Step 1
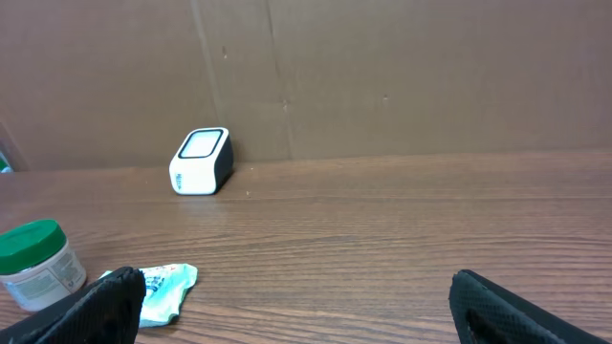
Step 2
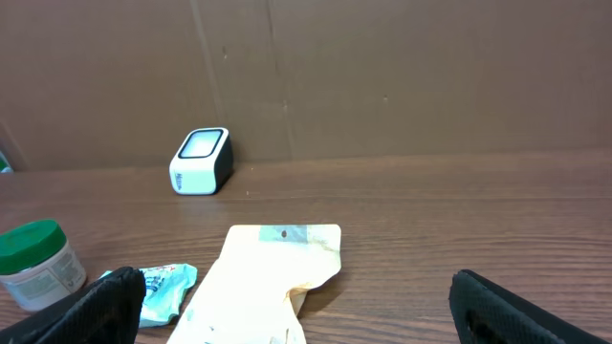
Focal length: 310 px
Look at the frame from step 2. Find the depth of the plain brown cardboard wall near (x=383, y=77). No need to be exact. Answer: 56 cm.
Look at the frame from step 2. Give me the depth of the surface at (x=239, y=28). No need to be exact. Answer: 57 cm.
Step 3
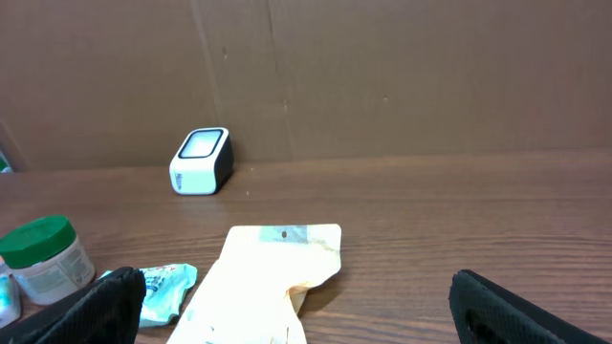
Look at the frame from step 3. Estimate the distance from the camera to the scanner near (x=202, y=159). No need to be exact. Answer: 56 cm.
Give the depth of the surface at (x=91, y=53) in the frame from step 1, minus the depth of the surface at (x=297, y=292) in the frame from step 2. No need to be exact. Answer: 35 cm.
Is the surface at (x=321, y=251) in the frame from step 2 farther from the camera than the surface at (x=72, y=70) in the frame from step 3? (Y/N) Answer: N.
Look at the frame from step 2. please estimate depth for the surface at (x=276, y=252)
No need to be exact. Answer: 36 cm.
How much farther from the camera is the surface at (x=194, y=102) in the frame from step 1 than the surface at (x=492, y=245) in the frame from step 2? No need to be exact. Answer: 30 cm.
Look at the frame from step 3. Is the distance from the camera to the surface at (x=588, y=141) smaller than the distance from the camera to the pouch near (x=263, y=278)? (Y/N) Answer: N.
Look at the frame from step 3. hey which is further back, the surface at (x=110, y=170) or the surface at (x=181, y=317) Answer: The surface at (x=110, y=170).
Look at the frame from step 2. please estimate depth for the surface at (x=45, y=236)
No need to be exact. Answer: 34 cm.
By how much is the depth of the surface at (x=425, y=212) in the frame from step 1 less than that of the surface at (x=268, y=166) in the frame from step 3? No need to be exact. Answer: 22 cm.
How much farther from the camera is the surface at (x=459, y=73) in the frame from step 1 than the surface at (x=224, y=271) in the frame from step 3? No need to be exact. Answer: 19 cm.
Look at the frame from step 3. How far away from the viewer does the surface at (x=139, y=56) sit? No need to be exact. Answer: 64 cm.
